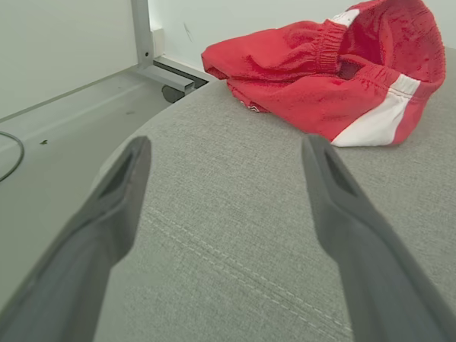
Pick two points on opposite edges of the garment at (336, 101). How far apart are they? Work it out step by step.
True size ≈ 11.2 cm
Edge pixels: (313, 22), (350, 145)
Size in pixels = √((350 − 313)² + (145 − 22)²) = 128 px
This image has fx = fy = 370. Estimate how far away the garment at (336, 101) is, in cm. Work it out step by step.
Distance = focal length × true size ÷ size in pixels = 370 × 11.2 ÷ 128 = 32.4 cm
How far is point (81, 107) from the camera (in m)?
1.018
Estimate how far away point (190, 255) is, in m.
0.273
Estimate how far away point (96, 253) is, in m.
0.076
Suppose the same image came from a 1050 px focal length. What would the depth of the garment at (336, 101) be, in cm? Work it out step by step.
Distance = focal length × true size ÷ size in pixels = 1050 × 11.2 ÷ 128 = 91.9 cm
